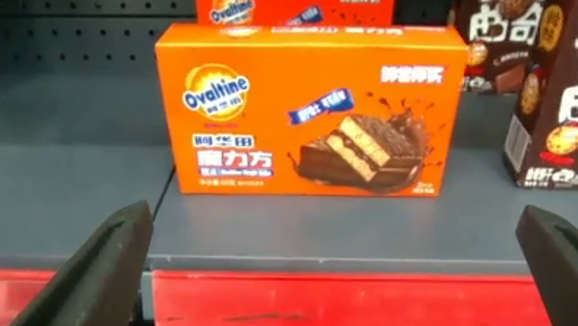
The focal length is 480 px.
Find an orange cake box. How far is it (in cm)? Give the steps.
Pixel: (311, 107)
Endpoints: (166, 108), (456, 112)
Apparent size = √((456 - 166)² + (112 - 108)²) = 290 px
Real size ≈ 16.7 cm
Depth = focal length × real size / apparent size = 480 × 16.7 / 290 = 27.6 cm
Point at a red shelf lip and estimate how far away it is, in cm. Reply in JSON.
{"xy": [234, 306], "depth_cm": 26.5}
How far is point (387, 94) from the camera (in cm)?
26.7
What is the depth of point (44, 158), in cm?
35.3
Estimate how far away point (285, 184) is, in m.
0.30
